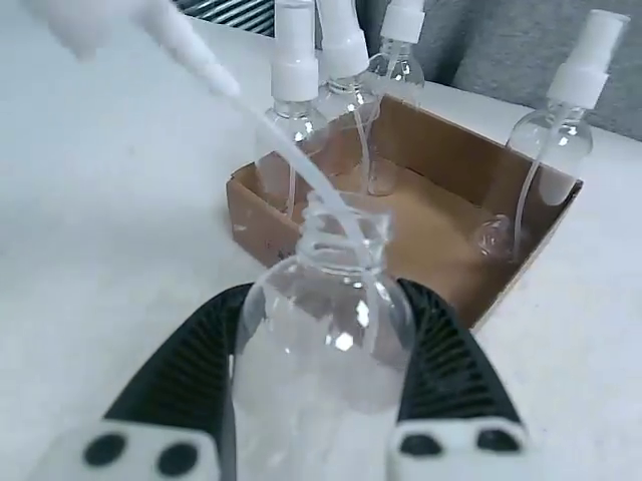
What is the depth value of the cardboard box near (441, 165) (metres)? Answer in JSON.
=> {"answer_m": 0.347}
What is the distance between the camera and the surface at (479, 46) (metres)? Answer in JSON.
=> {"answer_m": 0.455}
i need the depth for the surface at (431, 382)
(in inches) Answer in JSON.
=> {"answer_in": 3.6}
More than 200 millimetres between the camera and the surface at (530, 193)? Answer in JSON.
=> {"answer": true}
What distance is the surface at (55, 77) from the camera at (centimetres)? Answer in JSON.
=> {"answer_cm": 46.4}
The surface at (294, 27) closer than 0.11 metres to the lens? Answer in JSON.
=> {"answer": false}
